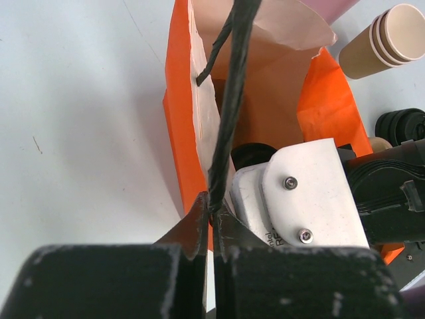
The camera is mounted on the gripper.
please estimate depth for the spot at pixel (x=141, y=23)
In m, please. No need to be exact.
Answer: Looks like 0.39 m.
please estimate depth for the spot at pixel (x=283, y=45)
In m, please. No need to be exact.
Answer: Looks like 0.22 m.
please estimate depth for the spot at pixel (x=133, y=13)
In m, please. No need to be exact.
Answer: Looks like 0.39 m.
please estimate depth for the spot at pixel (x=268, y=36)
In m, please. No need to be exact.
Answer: Looks like 0.21 m.
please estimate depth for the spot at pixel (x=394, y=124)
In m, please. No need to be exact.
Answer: Looks like 0.47 m.
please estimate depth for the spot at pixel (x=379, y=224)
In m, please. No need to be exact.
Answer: Looks like 0.15 m.
